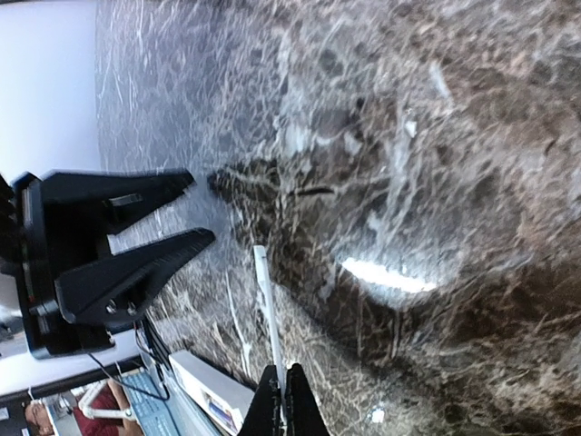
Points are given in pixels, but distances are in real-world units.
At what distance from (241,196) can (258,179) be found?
1.6 cm

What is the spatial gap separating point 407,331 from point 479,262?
0.03m

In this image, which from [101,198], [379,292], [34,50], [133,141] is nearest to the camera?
[379,292]

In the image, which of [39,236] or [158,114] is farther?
[158,114]

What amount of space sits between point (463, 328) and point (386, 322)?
25 mm

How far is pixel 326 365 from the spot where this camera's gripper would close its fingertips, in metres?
0.03

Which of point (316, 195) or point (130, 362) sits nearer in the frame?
point (316, 195)

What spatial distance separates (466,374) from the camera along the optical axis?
0.215ft

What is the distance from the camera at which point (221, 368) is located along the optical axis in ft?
0.70

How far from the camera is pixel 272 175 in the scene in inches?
4.54

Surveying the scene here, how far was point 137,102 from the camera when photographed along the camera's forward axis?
0.26 metres

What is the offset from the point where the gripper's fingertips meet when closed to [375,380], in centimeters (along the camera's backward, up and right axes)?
(0.1, -0.2, 3.1)

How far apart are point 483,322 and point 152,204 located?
0.17 m

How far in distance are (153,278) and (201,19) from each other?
0.453 ft

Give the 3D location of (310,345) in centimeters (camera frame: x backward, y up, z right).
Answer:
(-11.8, -5.1, 1.2)

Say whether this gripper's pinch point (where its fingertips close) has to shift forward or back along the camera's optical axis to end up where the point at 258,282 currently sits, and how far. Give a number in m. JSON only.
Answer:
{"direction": "forward", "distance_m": 0.046}

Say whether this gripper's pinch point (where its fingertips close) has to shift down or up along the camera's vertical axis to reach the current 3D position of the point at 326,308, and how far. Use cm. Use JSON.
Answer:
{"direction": "up", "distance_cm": 2.1}

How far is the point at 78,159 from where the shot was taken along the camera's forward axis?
0.63m

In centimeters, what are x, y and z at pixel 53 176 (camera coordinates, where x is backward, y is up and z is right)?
(-12.8, 2.2, -11.7)

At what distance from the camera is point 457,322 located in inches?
2.62

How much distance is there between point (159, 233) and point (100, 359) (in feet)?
2.25

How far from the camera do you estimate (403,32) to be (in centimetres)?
6.2

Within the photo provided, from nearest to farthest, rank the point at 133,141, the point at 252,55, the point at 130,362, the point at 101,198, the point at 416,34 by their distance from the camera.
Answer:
the point at 416,34
the point at 252,55
the point at 101,198
the point at 133,141
the point at 130,362

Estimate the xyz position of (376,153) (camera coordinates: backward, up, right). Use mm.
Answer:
(-78, 17, 25)

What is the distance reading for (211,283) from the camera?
186 mm

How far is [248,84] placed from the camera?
0.380 ft
